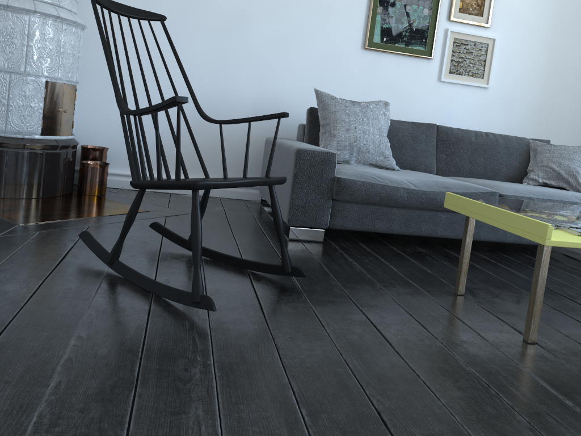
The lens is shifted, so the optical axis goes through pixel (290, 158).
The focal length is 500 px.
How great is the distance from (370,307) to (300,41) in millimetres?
2361

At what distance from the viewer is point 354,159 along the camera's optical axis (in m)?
3.07

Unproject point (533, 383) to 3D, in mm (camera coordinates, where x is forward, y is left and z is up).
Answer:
(1323, -642, -596)

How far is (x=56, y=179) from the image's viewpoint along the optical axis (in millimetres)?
2906

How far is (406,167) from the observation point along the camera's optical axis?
3426 millimetres

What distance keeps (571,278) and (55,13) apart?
307 cm

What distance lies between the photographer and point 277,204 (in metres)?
1.89

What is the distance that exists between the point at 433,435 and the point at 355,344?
412 millimetres

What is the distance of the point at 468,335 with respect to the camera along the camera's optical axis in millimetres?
1601

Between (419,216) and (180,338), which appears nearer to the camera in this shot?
(180,338)

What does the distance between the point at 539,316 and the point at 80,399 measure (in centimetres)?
135

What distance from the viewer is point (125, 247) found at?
2094 millimetres

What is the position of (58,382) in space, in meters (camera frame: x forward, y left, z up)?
(1.06, 0.49, -0.47)

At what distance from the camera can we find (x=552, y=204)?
6.16m

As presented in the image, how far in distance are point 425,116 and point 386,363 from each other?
2.83 metres

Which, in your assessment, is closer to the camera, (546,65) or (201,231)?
(201,231)

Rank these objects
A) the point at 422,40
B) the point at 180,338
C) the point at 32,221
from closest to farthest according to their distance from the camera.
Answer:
the point at 180,338, the point at 32,221, the point at 422,40

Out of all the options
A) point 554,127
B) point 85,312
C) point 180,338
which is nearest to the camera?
point 180,338

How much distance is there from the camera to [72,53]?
2929 millimetres

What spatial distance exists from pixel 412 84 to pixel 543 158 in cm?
107

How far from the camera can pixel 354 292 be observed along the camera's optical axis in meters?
1.88

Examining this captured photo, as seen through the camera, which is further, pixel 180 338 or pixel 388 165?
pixel 388 165

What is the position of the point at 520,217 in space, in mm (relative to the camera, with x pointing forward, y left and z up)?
(1602, -738, -190)
